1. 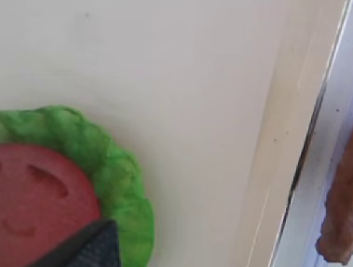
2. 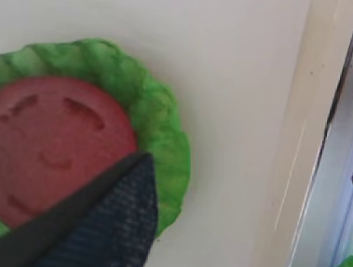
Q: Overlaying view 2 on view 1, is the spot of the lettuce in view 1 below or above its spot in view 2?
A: below
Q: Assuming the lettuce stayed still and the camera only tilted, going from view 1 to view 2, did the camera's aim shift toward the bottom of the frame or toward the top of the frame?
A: toward the bottom of the frame
